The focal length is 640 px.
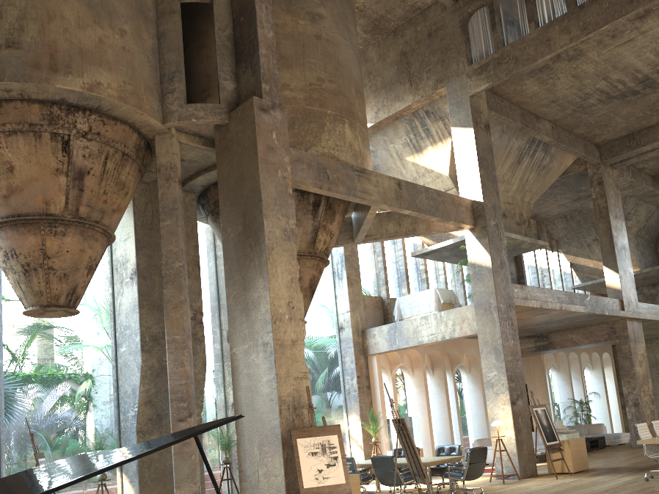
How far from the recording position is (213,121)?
33.9 ft

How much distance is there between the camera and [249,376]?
30.5 ft

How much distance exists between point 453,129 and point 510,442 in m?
7.40

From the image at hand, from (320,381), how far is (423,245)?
3879 cm

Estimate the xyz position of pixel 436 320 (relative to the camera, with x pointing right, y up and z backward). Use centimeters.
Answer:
(266, -182, -1593)

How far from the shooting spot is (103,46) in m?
9.55

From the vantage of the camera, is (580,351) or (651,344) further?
(651,344)

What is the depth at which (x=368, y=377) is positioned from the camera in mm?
17448

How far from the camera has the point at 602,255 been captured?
2015cm

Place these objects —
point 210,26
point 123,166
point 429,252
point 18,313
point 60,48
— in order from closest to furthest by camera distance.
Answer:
point 60,48 → point 123,166 → point 210,26 → point 429,252 → point 18,313

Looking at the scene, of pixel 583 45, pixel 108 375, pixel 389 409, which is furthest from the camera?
pixel 389 409

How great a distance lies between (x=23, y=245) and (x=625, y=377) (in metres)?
16.9

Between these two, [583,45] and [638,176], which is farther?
[638,176]

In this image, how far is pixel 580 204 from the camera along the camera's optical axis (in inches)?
970

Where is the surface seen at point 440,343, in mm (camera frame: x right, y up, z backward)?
(3402, -2957, -19502)

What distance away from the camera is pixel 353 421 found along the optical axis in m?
17.0

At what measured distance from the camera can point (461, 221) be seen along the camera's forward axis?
575 inches

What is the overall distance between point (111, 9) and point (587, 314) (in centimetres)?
1384

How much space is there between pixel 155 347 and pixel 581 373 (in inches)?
757

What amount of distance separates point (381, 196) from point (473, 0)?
19.9ft

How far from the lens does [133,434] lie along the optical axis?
37.0 feet

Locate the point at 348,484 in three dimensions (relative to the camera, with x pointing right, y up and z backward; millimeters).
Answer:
(259, -3148, -8252)

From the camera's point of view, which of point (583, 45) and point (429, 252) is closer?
point (583, 45)
